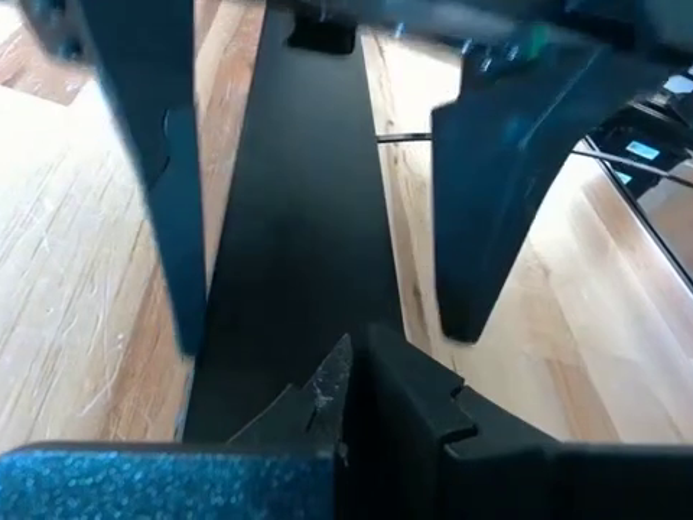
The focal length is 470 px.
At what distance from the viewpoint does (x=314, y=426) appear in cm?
6.1

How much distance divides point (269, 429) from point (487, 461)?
0.088 feet

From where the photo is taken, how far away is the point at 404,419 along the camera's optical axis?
0.239 ft

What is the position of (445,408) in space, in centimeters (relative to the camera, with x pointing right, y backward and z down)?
(1.4, -6.8, 2.1)

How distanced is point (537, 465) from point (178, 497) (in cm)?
2.9

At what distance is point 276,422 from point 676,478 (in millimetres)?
43

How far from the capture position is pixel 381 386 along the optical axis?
0.085 meters

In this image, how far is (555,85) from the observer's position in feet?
0.348

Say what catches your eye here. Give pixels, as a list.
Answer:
- flat black strip (298,217)

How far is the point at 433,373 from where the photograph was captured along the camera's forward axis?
7.9 cm

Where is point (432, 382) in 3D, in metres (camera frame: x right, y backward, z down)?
(0.014, -0.076, 0.020)

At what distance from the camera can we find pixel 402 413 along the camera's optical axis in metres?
0.075

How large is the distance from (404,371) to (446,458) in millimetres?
23

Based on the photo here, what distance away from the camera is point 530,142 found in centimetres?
11.0

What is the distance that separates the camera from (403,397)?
0.241ft
